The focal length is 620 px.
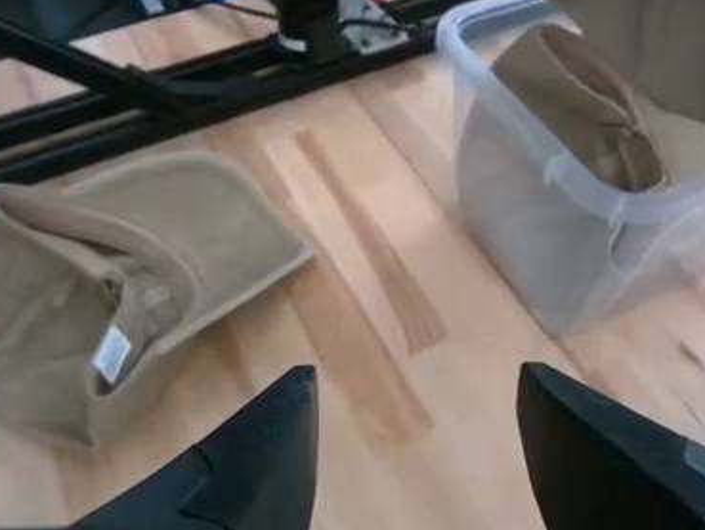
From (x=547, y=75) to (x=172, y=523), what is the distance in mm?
383

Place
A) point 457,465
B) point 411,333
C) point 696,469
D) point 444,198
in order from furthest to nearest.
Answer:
point 444,198 > point 411,333 > point 457,465 > point 696,469

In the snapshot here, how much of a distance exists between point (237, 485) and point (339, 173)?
1.500ft

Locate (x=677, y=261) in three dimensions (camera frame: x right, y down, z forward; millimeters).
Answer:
(218, -3, 412)

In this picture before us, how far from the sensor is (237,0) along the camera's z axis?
0.669 meters

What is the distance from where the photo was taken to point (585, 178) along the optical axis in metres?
0.291

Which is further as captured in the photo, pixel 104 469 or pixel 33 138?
pixel 33 138

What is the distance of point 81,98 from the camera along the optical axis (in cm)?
54.5

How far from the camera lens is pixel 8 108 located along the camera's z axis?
0.567 metres

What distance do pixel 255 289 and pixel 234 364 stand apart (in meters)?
0.058

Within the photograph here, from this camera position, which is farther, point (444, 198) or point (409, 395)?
point (444, 198)

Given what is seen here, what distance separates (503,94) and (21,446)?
345mm

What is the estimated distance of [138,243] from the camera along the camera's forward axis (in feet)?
1.466

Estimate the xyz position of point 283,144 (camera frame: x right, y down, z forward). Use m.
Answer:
(-0.057, -0.101, 0.532)

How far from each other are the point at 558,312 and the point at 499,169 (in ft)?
0.327

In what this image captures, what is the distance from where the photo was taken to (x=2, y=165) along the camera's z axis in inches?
19.89

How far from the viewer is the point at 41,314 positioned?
1.360ft

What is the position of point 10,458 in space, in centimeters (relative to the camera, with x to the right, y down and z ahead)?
(-20.3, 11.5, 36.9)

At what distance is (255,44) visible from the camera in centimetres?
59.3

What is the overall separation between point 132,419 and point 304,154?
0.257m

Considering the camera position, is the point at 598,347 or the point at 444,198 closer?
the point at 598,347

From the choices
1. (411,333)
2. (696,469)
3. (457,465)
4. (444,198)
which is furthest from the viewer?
(444,198)

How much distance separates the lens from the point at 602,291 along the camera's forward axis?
37.6 cm
